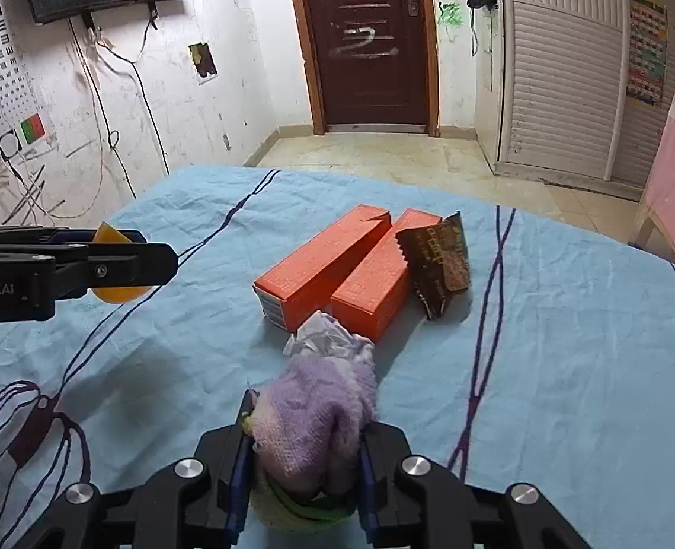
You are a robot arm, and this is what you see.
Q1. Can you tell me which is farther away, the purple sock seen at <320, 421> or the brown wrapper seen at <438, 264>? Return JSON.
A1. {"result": "brown wrapper"}

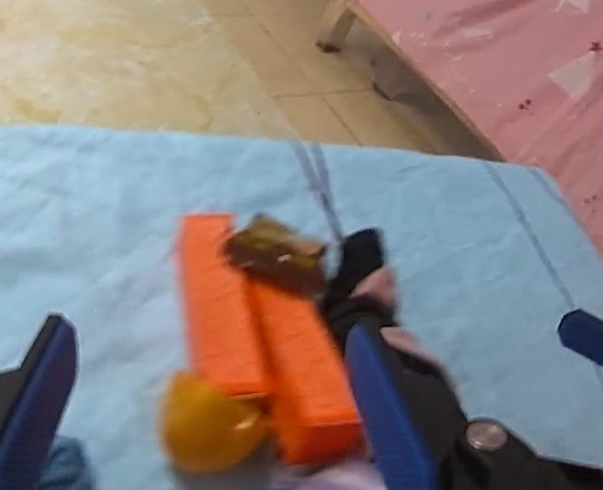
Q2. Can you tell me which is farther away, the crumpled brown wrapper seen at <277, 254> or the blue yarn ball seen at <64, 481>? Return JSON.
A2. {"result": "crumpled brown wrapper"}

